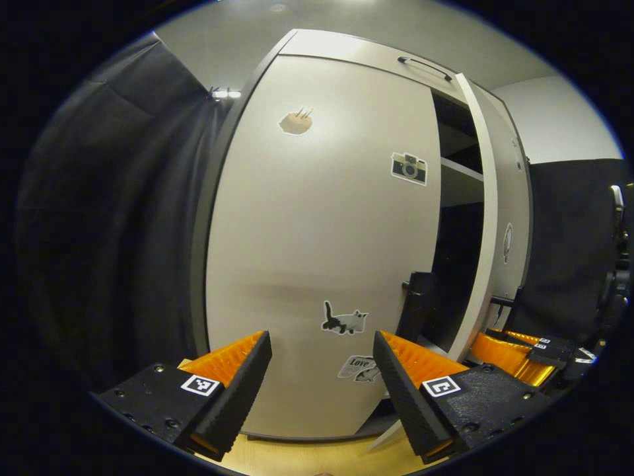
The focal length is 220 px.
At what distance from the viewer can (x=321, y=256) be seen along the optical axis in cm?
20.6

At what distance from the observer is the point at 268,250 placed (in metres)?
0.200

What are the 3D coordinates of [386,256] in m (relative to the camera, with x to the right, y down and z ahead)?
(0.074, 0.023, 0.214)

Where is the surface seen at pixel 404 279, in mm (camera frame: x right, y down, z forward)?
(98, 53, 217)

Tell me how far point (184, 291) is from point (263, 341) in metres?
0.529

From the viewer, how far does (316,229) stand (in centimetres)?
20.5

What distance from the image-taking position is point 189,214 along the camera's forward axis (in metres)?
0.534

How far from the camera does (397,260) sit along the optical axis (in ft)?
0.709

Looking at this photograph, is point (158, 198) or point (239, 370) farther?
point (158, 198)

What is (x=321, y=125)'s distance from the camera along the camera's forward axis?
8.15 inches

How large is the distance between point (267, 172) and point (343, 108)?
0.133 meters

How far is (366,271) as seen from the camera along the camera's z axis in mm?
212

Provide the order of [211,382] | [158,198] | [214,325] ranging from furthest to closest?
[158,198], [214,325], [211,382]

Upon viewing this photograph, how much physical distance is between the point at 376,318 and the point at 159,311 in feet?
2.054

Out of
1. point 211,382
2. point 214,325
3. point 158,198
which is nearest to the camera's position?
point 211,382

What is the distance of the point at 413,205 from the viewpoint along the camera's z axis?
21.9cm

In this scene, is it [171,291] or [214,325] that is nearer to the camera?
[214,325]

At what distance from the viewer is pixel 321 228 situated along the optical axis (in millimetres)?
206

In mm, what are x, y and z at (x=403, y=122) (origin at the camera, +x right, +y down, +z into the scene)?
(111, -172, 220)

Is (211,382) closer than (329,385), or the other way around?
(211,382)

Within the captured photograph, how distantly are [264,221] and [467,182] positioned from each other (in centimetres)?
32.7

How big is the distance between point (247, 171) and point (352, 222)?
0.122m

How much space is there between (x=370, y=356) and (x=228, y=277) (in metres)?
0.195
